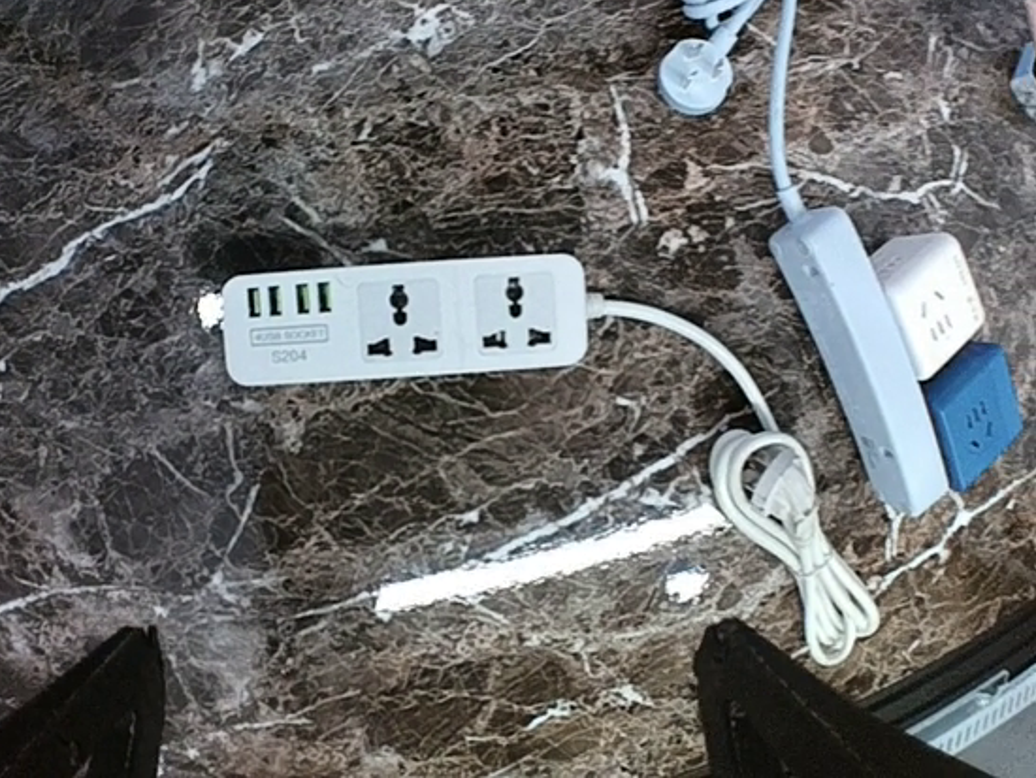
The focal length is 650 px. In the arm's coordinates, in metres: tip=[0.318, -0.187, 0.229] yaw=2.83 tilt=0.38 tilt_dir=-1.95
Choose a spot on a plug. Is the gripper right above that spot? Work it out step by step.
Plug: at (922, 270)
Where the gripper would land: (420, 425)
Error right in the image ≈ 0.243 m
Error up in the image ≈ 0.073 m
Image right, in the arm's axes = (cos(yaw), sin(yaw)) = (cos(2.83), sin(2.83)) = (-0.952, 0.307)
Image up, in the arm's axes = (-sin(yaw), cos(yaw)) = (-0.307, -0.952)
Move = error right × image right + error up × image up = 0.243 × (-0.952, 0.307) + 0.073 × (-0.307, -0.952) = (-0.254, 0.005) m
Target = tip + move = (0.318, -0.187) + (-0.254, 0.005) = (0.064, -0.182) m
Distance to move = √((-0.254)² + 0.005²) = 0.254 m
Lined up (within 0.02 m)? 0.254 ≥ 0.02, so no
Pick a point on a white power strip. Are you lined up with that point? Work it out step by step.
White power strip: at (390, 321)
Where the gripper would land: (420, 425)
Error right in the image ≈ -0.012 m
Error up in the image ≈ 0.051 m
Image right, in the arm's axes = (cos(yaw), sin(yaw)) = (cos(2.83), sin(2.83)) = (-0.952, 0.307)
Image up, in the arm's axes = (-sin(yaw), cos(yaw)) = (-0.307, -0.952)
Move = error right × image right + error up × image up = -0.012 × (-0.952, 0.307) + 0.051 × (-0.307, -0.952) = (-0.004, -0.052) m
Target = tip + move = (0.318, -0.187) + (-0.004, -0.052) = (0.314, -0.239) m
Distance to move = √((-0.004)² + (-0.052)²) = 0.052 m
Lined up (within 0.02 m)? 0.052 ≥ 0.02, so no
